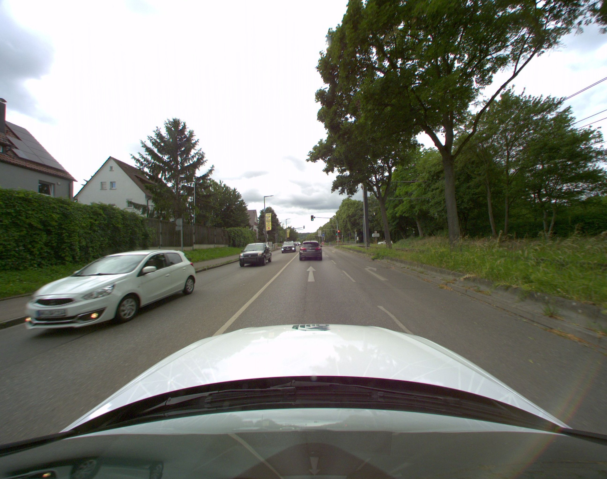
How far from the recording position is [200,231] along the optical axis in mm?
23974

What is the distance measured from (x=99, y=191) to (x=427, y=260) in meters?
41.1

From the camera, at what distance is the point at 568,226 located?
1751cm

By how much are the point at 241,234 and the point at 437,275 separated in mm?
30643

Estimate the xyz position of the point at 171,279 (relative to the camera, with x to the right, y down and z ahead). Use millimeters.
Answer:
(-3758, 1124, 6255)

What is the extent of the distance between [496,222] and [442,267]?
80.0 ft

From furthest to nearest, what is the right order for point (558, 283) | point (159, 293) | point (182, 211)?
point (182, 211), point (159, 293), point (558, 283)

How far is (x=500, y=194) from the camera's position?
25631 mm

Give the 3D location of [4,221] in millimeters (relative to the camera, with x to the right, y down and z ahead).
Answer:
(-11133, -609, 8339)

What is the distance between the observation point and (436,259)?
9283 mm

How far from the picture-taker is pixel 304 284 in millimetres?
7616

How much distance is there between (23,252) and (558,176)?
30.9 metres

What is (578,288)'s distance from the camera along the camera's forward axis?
4245 millimetres

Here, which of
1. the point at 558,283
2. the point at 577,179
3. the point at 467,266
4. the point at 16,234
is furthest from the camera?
the point at 577,179

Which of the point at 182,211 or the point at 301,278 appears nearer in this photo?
the point at 301,278

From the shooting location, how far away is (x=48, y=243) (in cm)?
969

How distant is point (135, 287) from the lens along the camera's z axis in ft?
16.6

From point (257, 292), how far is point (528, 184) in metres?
22.6

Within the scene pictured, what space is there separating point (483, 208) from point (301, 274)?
2908 cm

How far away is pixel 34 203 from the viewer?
934 centimetres

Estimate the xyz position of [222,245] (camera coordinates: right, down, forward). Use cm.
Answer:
(-1125, 97, 3007)

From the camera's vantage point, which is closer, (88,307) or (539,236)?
(88,307)

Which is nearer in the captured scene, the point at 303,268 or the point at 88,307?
the point at 88,307
